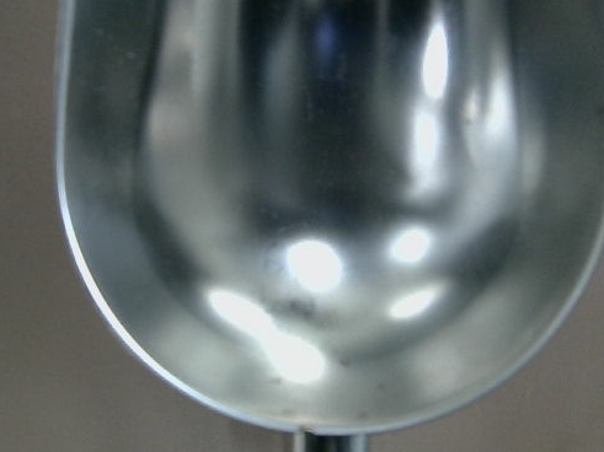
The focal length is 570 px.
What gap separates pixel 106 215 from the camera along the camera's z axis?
13.1cm

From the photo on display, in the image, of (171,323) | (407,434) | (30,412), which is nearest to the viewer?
(171,323)

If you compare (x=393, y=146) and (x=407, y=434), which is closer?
(x=393, y=146)

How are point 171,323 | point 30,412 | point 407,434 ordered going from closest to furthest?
point 171,323, point 30,412, point 407,434

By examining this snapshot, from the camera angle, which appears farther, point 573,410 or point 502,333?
point 573,410

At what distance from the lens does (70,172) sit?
0.130m

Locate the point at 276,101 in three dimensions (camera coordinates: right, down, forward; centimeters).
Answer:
(-0.6, -3.1, 13.9)

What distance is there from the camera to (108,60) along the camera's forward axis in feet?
0.442

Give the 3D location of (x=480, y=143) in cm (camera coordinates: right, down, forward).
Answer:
(4.4, -2.0, 14.2)

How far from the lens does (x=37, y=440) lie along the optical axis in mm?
175

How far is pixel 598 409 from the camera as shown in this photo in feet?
0.656

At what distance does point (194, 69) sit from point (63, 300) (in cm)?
7.8

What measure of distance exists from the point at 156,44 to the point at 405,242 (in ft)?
0.252

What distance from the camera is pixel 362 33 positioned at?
0.140 meters

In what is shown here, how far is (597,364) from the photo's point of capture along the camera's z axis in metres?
0.194

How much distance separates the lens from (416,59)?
0.462ft

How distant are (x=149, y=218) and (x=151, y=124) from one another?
0.023 meters

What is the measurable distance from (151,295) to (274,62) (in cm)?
6.4

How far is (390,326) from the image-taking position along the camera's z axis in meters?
0.130

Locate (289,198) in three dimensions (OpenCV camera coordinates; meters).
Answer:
(-0.003, -0.007, 0.139)

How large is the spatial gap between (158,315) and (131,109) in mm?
50

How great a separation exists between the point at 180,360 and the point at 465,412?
0.114 meters

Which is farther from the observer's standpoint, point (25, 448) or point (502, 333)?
point (25, 448)
